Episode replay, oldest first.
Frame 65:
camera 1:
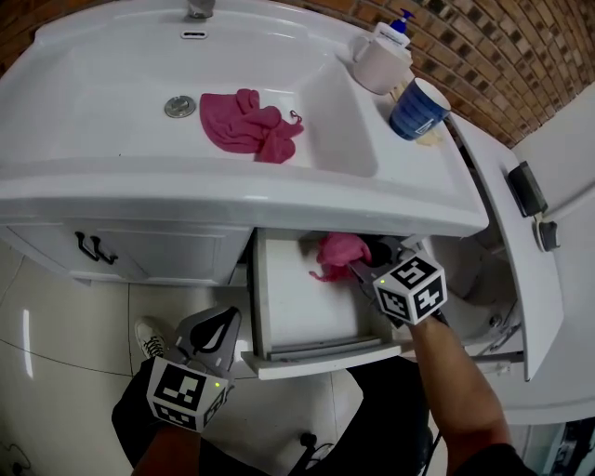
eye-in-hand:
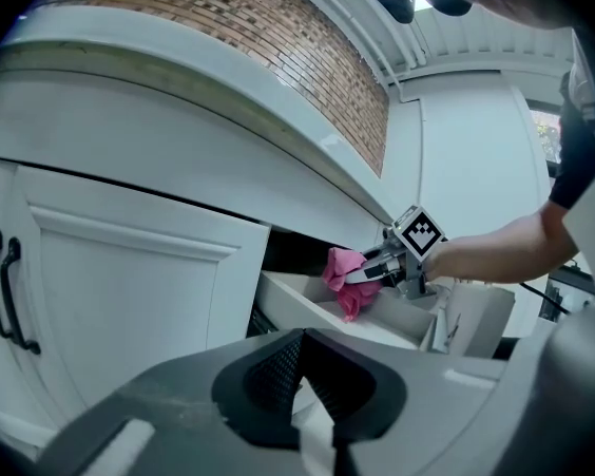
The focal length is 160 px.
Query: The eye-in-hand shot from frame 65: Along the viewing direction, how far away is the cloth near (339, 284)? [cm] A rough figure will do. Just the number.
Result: 26
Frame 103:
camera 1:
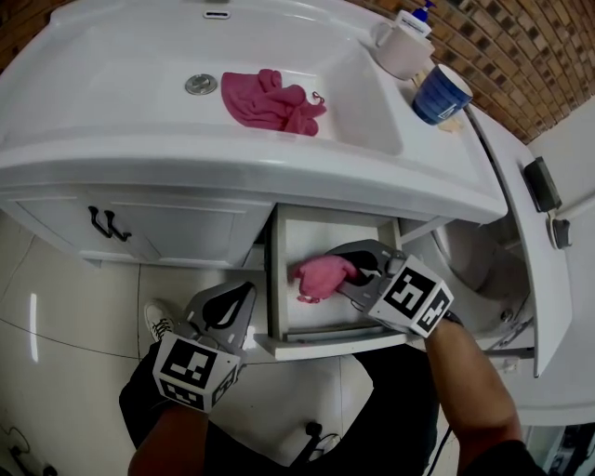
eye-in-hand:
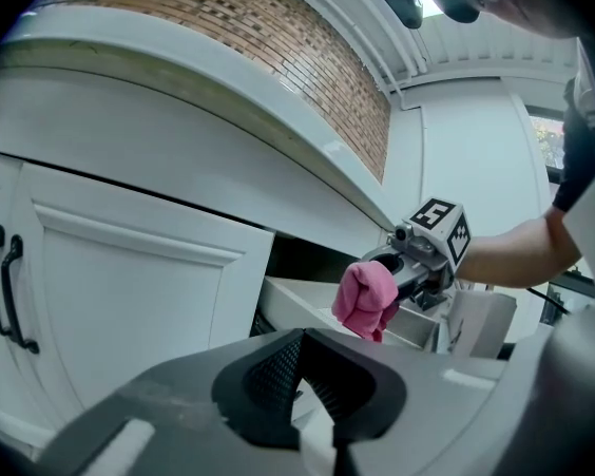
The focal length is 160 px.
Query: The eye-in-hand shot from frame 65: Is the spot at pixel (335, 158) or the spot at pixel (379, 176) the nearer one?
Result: spot at pixel (335, 158)
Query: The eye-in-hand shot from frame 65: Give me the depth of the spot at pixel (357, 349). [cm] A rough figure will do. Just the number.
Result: 7
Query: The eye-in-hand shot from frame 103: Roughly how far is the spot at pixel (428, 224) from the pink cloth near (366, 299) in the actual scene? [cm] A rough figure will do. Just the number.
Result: 13
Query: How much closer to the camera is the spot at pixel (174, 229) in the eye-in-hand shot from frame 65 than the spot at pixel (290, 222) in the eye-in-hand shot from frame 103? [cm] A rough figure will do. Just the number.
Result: 8
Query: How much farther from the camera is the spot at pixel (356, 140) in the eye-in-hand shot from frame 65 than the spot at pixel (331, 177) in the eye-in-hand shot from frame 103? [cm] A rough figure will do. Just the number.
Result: 81
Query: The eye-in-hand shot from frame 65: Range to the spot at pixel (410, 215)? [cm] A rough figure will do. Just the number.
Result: 23
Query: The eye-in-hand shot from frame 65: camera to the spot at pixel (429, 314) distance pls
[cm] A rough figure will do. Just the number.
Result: 23
